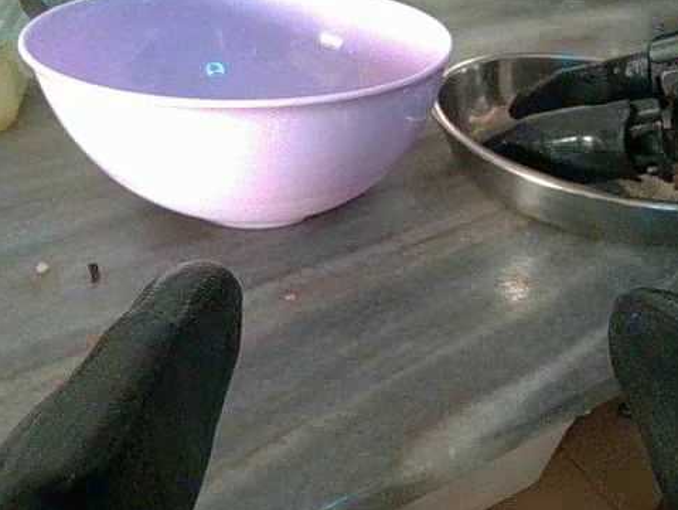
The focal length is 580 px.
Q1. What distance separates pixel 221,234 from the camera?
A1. Roughly 0.205 meters.

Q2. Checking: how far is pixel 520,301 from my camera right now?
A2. Roughly 0.180 meters.

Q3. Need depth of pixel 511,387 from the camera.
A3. Roughly 0.152 meters.

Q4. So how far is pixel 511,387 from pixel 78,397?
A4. Roughly 0.117 meters.

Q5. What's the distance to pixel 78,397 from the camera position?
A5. Roughly 0.065 meters.

